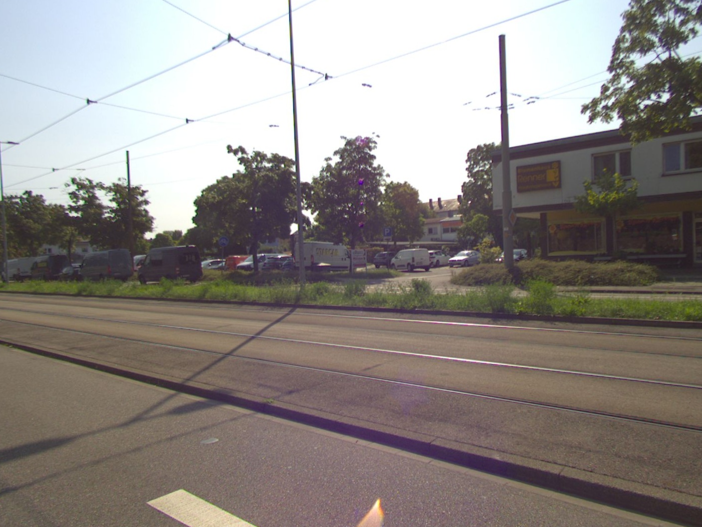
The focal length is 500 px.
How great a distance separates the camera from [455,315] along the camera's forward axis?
11175 millimetres

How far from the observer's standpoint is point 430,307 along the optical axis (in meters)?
11.9

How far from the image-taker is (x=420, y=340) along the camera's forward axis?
27.8 ft

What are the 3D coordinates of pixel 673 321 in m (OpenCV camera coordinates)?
(5.57, 0.97, 8.54)

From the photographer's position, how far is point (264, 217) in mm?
32964

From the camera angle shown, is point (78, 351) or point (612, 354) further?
point (78, 351)

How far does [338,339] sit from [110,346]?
4.18 metres

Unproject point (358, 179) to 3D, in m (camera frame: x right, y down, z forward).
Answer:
(0.52, -5.78, 35.20)

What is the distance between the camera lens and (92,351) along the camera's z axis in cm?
872

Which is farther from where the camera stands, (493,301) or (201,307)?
(201,307)

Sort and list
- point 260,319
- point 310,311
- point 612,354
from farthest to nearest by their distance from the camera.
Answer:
point 310,311 > point 260,319 > point 612,354

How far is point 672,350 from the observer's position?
22.5ft

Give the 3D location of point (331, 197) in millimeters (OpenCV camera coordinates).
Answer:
(-1374, -4430, 34595)

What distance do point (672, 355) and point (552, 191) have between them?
2185cm

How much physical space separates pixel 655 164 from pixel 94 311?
2487 cm

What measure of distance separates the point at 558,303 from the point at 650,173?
17.4m

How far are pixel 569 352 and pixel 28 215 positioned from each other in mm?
64951

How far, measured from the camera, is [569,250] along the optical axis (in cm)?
2869

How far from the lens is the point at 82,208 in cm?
4683

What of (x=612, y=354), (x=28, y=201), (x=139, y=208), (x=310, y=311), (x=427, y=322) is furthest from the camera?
(x=28, y=201)

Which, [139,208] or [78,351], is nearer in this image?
[78,351]

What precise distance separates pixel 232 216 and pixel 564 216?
20.3 meters

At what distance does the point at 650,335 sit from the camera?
804 cm
